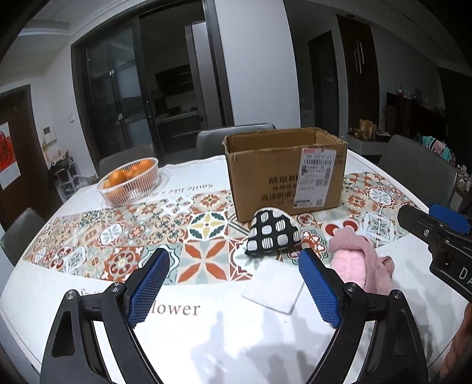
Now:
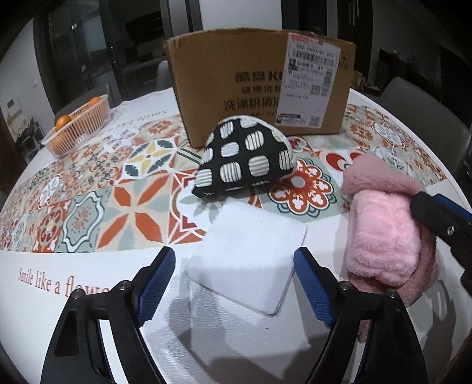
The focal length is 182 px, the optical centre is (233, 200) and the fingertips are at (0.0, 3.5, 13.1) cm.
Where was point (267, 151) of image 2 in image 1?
[287, 231]
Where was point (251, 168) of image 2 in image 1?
[278, 241]
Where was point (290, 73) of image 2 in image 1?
[302, 175]
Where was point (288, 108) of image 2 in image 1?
[301, 196]
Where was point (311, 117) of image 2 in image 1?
[317, 199]
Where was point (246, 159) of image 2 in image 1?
[276, 236]
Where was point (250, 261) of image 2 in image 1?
[277, 289]
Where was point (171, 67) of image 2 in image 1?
[230, 173]
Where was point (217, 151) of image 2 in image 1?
[259, 230]
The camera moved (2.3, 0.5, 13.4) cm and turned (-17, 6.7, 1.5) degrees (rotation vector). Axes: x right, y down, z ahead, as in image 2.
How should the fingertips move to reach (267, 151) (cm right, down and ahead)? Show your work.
Match in image 1: (287, 231)
Lens distortion: too large to triangulate
Estimated depth ~ 14.3 cm
Right of the camera ~ 2.7 cm
Down from the camera ~ -4.0 cm
Offset = (right, down, depth) - fingertips = (2.7, -4.0, 14.3) - (0.0, 3.5, 13.1) = (2.7, -7.5, 1.2) cm
Between the fingers? no
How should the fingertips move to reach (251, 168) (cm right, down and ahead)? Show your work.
Match in image 1: (278, 241)
Lens distortion: too large to triangulate
Estimated depth ~ 14.6 cm
Right of the camera = (x - centre x) * depth / focal length = (251 - 233) * 14.6 / 182 = 1.4 cm
Down from the camera = (y - centre y) * depth / focal length = (168 - 200) * 14.6 / 182 = -2.6 cm
Offset = (right, down, depth) - fingertips = (1.4, -2.6, 14.6) - (0.0, 3.5, 13.1) = (1.4, -6.1, 1.5) cm
Between the fingers? no
